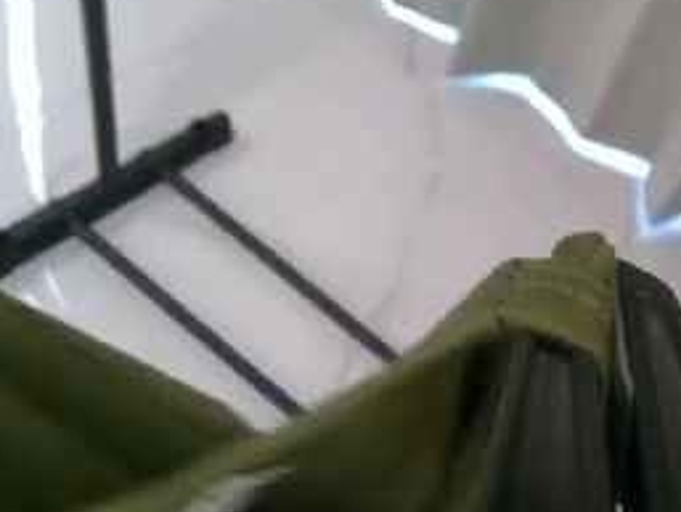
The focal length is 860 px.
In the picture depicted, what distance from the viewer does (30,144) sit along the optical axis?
1271mm

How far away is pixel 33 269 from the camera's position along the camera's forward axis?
3.778ft

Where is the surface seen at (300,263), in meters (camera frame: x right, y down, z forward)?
(-0.049, 0.012, 1.223)

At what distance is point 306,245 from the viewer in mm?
1244

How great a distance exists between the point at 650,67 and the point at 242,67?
2.106ft

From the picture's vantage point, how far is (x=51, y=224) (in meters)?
1.160

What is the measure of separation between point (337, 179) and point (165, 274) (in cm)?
29.8

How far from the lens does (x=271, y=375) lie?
3.648 feet

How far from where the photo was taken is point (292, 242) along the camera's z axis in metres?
1.241

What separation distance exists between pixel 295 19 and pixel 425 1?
8.88 inches

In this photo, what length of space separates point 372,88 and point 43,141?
494 mm

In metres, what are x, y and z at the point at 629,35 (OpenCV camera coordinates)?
(0.438, -0.337, 1.266)

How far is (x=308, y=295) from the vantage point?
1.184m

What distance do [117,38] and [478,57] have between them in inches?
22.15

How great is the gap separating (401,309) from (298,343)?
15.5 cm

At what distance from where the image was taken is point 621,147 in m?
1.412

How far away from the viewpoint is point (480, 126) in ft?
4.718

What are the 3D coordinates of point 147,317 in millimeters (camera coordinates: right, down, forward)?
(-233, 78, 1135)
